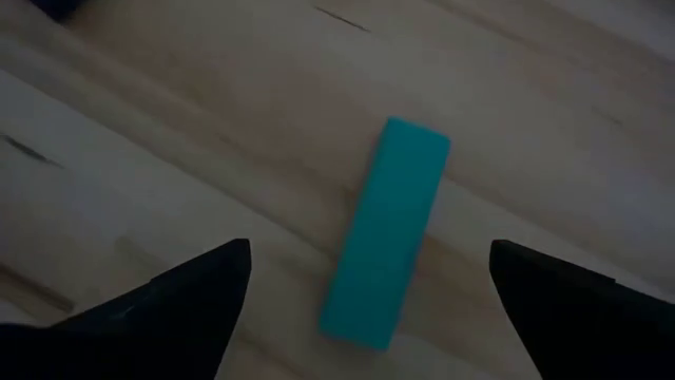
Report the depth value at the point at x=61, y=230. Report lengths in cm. 12.5 cm
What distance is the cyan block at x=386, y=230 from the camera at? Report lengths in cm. 11.5 cm
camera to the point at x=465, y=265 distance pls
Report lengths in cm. 12.7 cm
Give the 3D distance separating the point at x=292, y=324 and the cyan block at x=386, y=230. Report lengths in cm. 4.8 cm
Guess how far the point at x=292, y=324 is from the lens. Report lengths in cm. 12.2 cm
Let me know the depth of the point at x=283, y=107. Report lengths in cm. 13.4 cm
